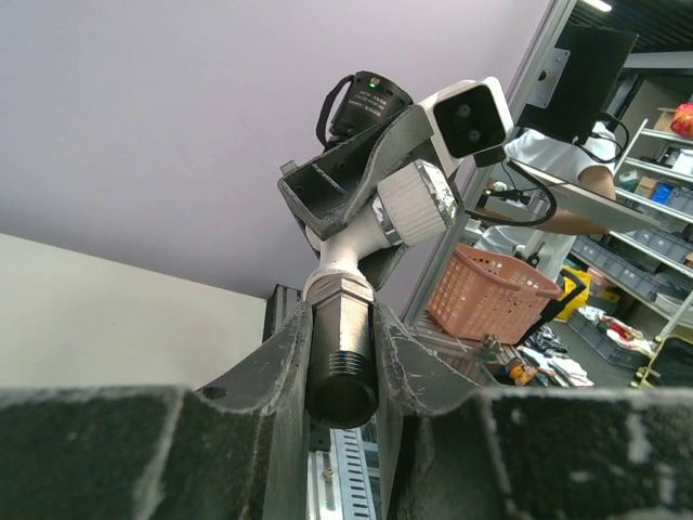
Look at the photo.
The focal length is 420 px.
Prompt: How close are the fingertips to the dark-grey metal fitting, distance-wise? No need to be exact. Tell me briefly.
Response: Around 0.04 m to the dark-grey metal fitting.

